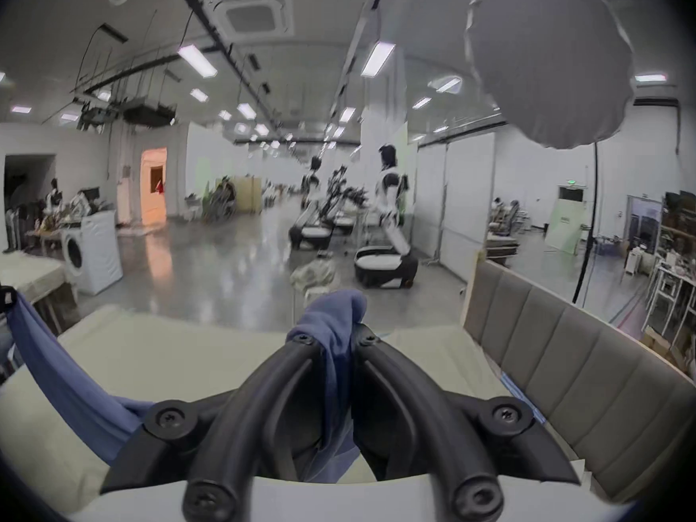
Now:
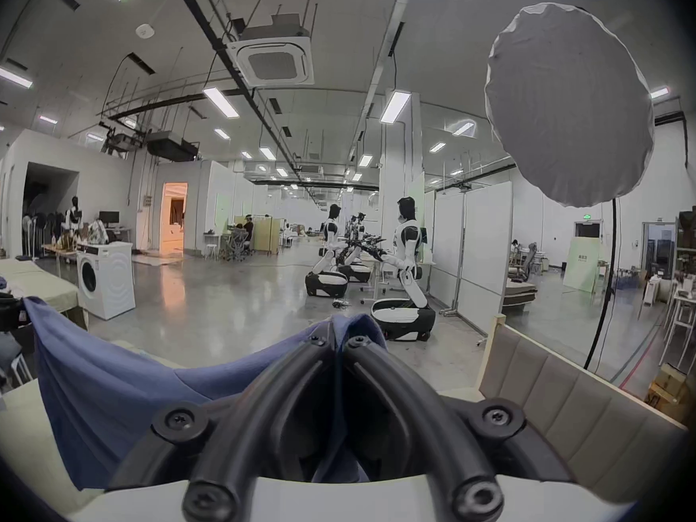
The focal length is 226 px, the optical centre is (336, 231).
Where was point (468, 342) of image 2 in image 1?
[451, 290]
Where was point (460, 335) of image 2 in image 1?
[443, 284]
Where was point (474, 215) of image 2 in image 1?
[456, 165]
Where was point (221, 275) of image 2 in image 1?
[205, 237]
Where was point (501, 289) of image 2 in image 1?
[482, 238]
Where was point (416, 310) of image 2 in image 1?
[399, 257]
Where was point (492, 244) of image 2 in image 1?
[474, 194]
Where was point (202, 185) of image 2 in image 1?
[181, 149]
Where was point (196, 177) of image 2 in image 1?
[174, 141]
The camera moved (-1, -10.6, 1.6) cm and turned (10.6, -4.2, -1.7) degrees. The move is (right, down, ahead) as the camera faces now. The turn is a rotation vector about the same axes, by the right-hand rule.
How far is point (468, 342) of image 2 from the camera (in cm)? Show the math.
Same point in image 1: (451, 290)
Lens distortion: too large to triangulate
Depth ≈ 207.5 cm
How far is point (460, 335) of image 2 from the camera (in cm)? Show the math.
Same point in image 1: (443, 284)
Lens distortion: too large to triangulate
Depth ≈ 225.8 cm
